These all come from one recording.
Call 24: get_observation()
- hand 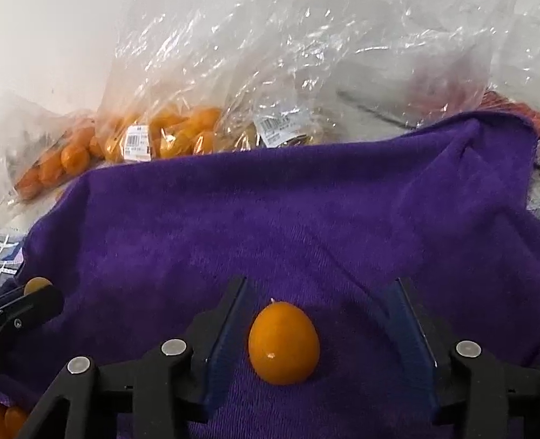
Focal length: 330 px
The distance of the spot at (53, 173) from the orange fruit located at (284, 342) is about 15 inches.
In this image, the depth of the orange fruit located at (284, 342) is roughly 5 inches.
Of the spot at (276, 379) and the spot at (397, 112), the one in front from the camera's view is the spot at (276, 379).
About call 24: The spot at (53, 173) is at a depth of 14 inches.
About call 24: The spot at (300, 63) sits 9 inches from the camera.
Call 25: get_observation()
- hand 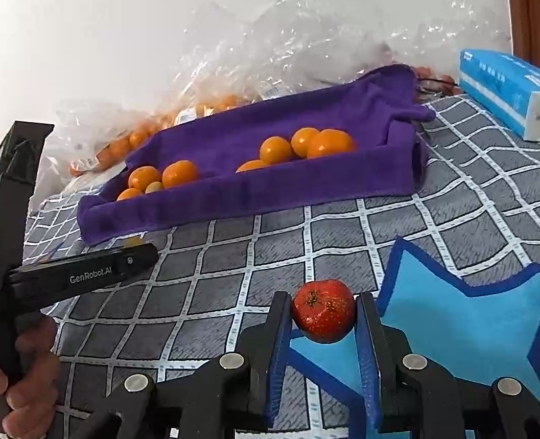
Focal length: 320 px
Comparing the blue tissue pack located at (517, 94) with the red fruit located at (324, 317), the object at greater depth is the blue tissue pack.
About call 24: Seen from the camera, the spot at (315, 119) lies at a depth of 10 inches.
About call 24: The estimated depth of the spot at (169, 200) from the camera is 10 inches.
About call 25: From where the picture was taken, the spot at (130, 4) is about 19 inches away.
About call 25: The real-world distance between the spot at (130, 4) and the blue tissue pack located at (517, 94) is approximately 26 inches.
